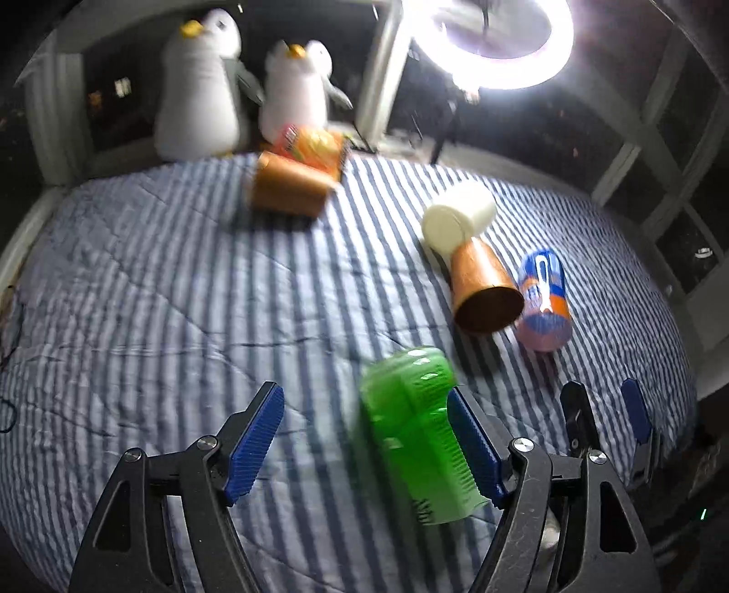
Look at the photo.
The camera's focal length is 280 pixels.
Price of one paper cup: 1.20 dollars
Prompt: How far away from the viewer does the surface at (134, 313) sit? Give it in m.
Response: 0.221 m

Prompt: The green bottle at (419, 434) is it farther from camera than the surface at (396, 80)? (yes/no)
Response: no

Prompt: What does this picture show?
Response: A gripper with dark fingers reaches over a striped cloth scattered with cups and bottle-like containers, with two plush penguins and a glowing ring light behind.

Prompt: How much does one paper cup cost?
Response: One paper cup costs 1.20 dollars.

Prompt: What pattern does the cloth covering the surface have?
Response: Blue and white stripes

